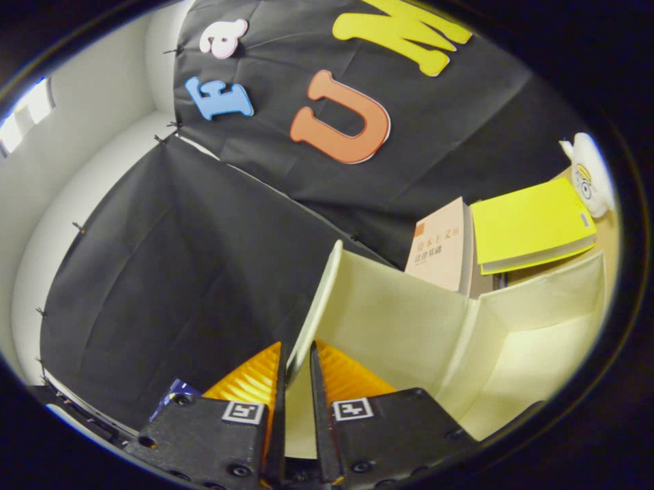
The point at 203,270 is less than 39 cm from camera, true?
No.

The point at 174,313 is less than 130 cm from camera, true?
Yes.

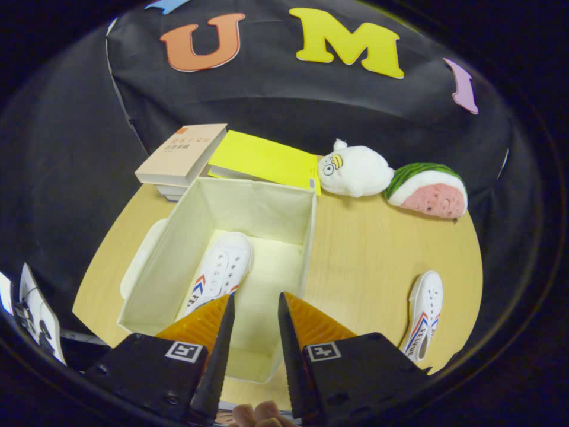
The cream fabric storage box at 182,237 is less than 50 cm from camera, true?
Yes.

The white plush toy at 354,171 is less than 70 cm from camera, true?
Yes.

